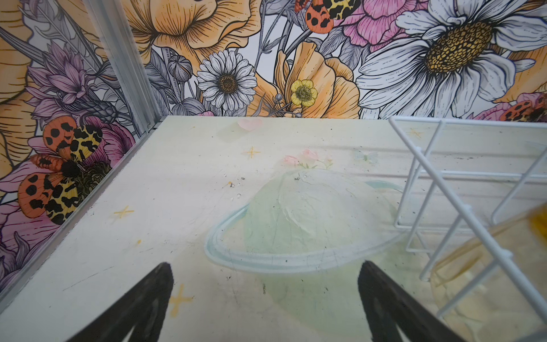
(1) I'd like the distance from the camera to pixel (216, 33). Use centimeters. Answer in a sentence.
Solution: Pixel (216, 33) is at a depth of 36.3 cm.
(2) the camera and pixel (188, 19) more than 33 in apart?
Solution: no
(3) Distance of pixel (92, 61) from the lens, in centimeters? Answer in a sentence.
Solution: Pixel (92, 61) has a depth from the camera of 32.2 cm.
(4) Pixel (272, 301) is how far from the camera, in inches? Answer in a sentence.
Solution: The z-distance from the camera to pixel (272, 301) is 6.8 in.
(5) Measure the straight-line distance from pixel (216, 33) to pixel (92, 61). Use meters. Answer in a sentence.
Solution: distance from pixel (216, 33) to pixel (92, 61) is roughly 0.214 m
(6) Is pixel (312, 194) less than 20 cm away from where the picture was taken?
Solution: no
